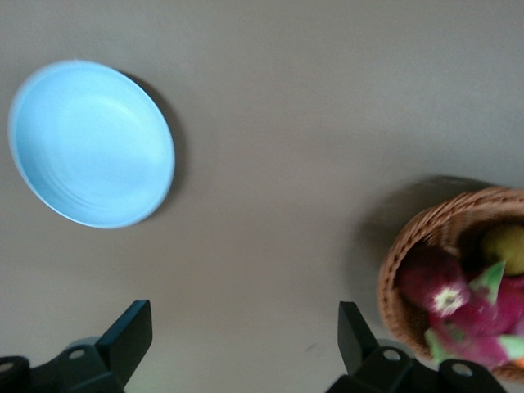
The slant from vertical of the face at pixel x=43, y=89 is 54 deg.
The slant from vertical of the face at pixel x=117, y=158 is 86 deg.
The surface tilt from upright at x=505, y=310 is 62 deg.
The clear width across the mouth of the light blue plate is 189 millimetres.
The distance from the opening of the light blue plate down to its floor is 21 millimetres.
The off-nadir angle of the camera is 17 deg.
